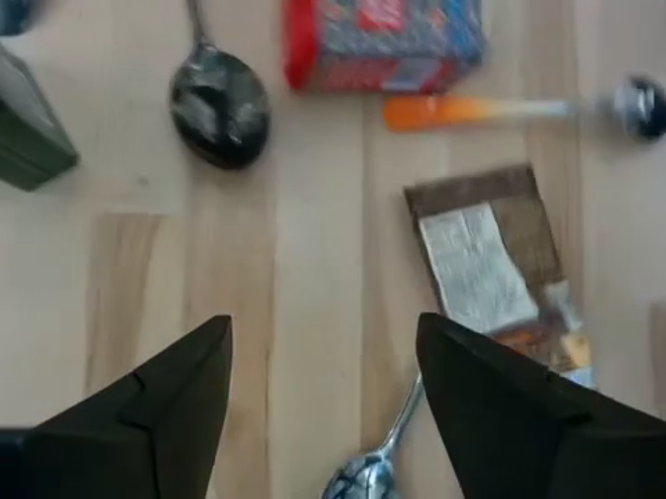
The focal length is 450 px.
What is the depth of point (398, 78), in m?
0.204
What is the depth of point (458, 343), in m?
0.086
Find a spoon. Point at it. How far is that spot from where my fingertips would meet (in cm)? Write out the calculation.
Where the fingertips would meet: at (327, 332), depth ≈ 11.0 cm
Spoon: at (218, 92), depth ≈ 19.1 cm
Ahead = object depth − fingertip depth = 19.1 − 11.0 = 8.1 cm
Right of the fingertips ≈ -3.9 cm
Down from the fingertips ≈ -8.8 cm
Total distance = √(ahead² + right² + down²) = √(8.1² + (-3.9)² + (-8.8)²) = 12.6 cm
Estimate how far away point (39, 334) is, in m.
0.205
